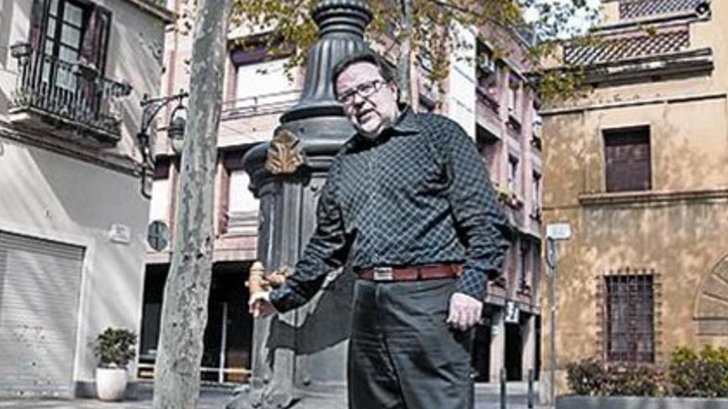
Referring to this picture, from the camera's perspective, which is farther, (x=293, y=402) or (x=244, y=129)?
(x=244, y=129)

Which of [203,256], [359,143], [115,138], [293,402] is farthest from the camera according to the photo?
[115,138]

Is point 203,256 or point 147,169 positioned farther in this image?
point 147,169

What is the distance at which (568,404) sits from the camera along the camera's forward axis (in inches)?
432

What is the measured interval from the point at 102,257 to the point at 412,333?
1497cm

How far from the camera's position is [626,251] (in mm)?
17725

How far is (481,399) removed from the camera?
65.6 ft

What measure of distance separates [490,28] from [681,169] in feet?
28.1

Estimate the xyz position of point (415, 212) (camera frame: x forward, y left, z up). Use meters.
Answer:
(3.17, -0.18, -0.03)

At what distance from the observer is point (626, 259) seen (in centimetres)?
1773

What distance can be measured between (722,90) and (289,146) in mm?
13905

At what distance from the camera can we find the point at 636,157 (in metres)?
18.1

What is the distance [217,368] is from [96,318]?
11.2 metres

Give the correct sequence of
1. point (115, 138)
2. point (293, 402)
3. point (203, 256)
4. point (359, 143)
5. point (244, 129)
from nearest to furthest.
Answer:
1. point (359, 143)
2. point (293, 402)
3. point (203, 256)
4. point (115, 138)
5. point (244, 129)

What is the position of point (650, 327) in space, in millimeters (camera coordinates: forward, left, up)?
(17391, -5410, -2335)

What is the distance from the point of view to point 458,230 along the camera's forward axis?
124 inches

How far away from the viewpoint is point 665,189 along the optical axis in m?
17.5

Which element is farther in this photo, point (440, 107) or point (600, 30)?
point (440, 107)

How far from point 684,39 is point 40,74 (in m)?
12.1

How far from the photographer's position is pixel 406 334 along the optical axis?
9.87 feet

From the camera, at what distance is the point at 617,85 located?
18.3 metres

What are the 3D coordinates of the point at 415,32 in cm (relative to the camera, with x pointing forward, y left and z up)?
(1587, -88, 294)

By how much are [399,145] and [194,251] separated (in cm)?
441
